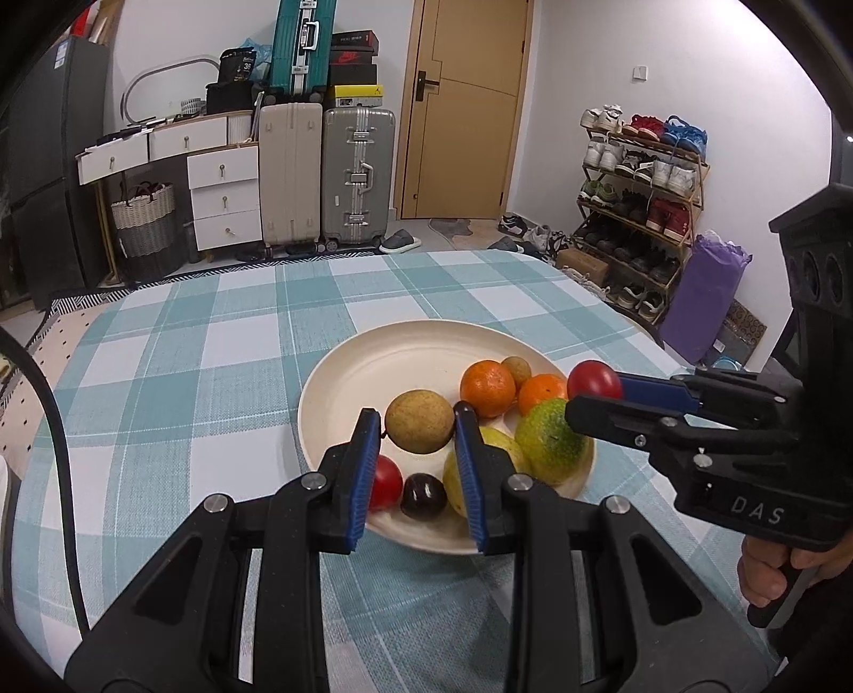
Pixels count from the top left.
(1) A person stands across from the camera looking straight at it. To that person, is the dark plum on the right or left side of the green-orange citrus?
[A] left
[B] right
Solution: B
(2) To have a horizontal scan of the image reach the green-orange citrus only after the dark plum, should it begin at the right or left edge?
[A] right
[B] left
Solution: B
